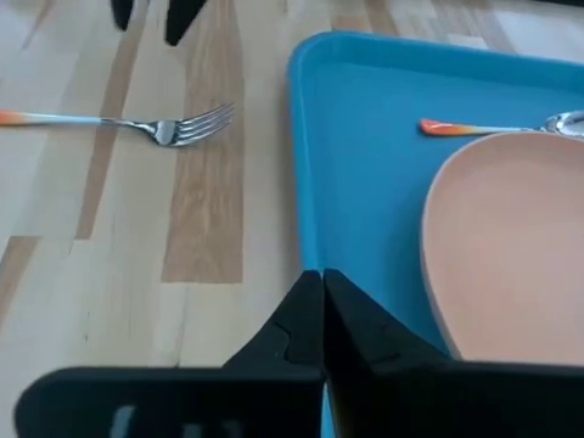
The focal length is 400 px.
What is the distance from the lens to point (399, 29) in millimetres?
424

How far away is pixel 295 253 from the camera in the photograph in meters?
0.250

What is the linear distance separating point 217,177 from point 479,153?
192 mm

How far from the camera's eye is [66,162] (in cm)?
25.6

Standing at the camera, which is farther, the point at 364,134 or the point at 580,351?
the point at 364,134

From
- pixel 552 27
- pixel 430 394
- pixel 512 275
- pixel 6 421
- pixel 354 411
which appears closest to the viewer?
pixel 430 394

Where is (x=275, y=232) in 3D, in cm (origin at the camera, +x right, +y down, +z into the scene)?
(-1.1, 0.9, 25.6)

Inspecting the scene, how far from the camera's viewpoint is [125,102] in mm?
296

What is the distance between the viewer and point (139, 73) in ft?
1.038

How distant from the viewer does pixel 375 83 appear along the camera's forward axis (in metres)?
0.360

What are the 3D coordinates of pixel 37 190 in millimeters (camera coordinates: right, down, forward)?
(-161, -18, 240)

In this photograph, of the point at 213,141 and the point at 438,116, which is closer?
the point at 213,141

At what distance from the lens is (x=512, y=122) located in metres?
0.363

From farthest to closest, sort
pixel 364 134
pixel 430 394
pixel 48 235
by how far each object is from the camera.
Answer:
pixel 364 134 → pixel 48 235 → pixel 430 394

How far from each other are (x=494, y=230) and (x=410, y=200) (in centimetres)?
6.3

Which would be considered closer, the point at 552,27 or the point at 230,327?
the point at 230,327

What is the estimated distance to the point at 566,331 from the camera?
25.3 centimetres

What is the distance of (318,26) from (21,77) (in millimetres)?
273

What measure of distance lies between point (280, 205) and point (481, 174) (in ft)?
0.501

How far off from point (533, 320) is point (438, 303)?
83mm

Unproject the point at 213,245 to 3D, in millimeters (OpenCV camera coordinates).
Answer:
(-49, 16, 243)

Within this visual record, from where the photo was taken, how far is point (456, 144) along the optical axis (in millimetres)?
335

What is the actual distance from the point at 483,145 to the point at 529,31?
0.280 m
